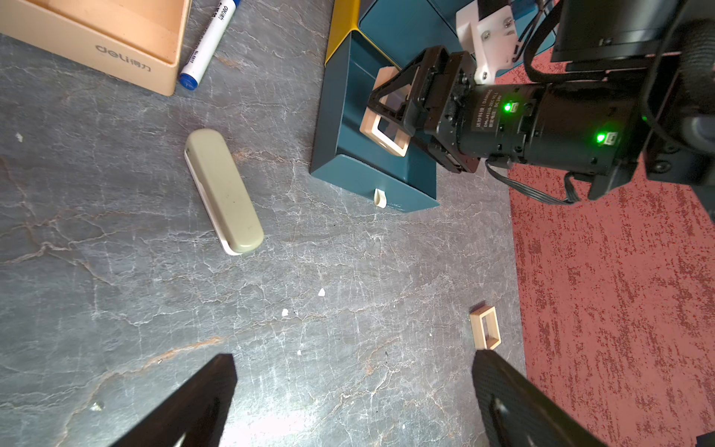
From the point at 630,349 to the file organizer near 116,50 it is 91.8 cm.
The distance between the lens and the file organizer near 116,50 is 18.1 cm.
Measured from the camera, the farther of the point at 283,400 and the point at 99,234 is the point at 283,400.
